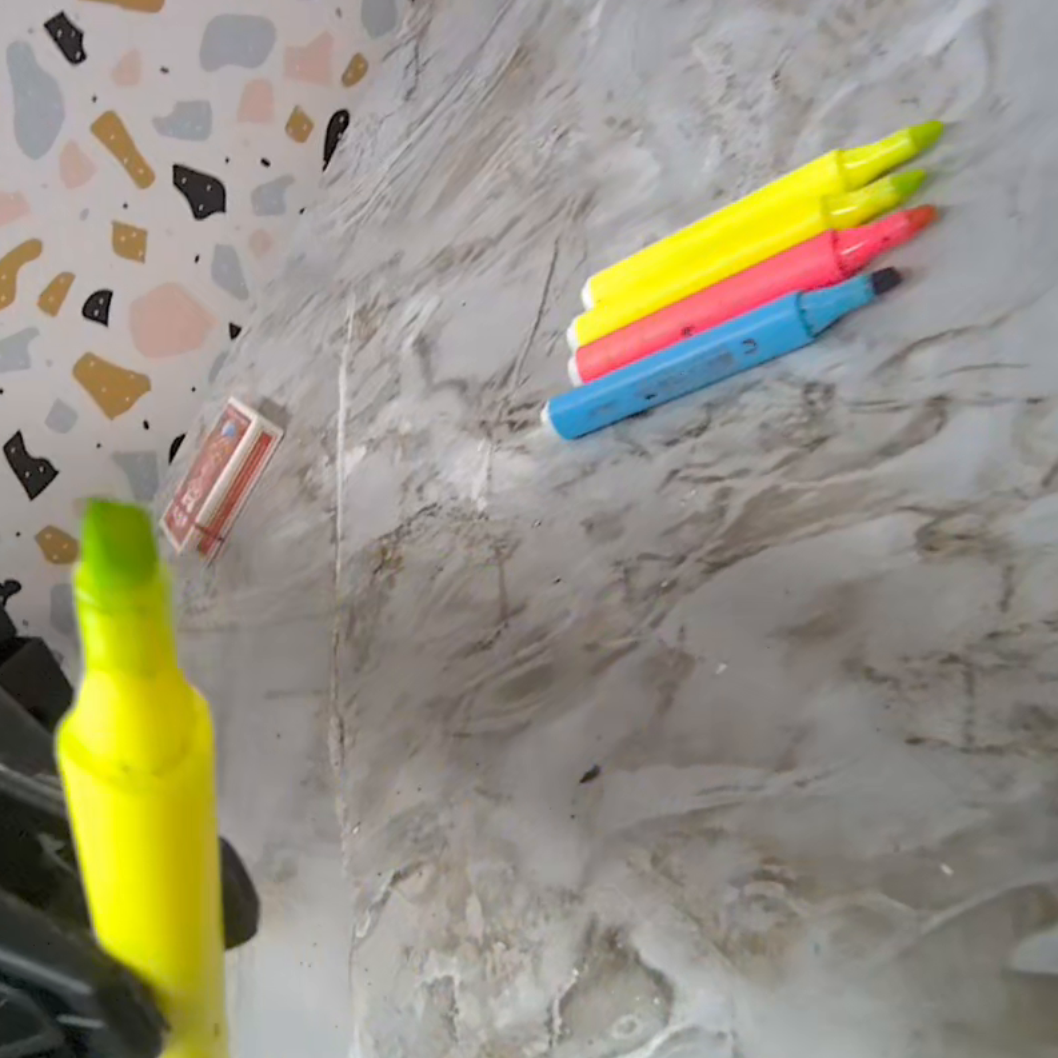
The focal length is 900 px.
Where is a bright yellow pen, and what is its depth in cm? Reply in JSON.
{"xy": [154, 855], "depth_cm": 9.4}
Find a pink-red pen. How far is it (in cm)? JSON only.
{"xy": [746, 302], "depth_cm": 27.7}
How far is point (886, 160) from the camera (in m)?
0.262
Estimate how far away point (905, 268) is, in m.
0.253
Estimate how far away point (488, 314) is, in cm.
40.7
